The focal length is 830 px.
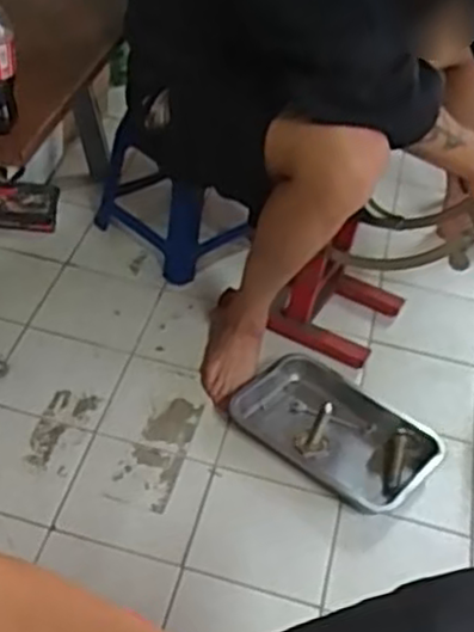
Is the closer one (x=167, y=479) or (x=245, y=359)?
(x=167, y=479)

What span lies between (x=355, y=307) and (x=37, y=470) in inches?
27.16

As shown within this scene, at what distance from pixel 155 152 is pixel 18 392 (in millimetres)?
458

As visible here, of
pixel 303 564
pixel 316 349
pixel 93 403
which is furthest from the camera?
pixel 316 349

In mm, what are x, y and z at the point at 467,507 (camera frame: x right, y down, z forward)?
(344, 291, 1266)

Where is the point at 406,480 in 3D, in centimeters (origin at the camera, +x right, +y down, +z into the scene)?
(25.5, 25.4, 127.5)

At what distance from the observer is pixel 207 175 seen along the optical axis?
140.2 centimetres

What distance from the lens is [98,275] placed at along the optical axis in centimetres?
156.3

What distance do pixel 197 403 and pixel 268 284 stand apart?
22.0cm

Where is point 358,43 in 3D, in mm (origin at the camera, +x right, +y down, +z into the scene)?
(137, -310, 1046)

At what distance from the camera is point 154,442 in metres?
1.27

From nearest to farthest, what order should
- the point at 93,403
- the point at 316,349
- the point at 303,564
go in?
the point at 303,564, the point at 93,403, the point at 316,349

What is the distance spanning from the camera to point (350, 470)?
4.227 feet

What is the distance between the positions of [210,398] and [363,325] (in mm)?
364

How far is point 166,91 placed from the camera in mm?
1259

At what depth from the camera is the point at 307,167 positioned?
3.706ft

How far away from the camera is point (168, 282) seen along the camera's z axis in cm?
156.3

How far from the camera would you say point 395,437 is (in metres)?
1.34

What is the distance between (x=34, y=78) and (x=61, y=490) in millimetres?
606

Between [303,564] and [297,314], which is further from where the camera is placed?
[297,314]

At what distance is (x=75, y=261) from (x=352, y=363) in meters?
0.55

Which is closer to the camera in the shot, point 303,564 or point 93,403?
point 303,564

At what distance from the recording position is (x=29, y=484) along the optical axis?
46.40 inches
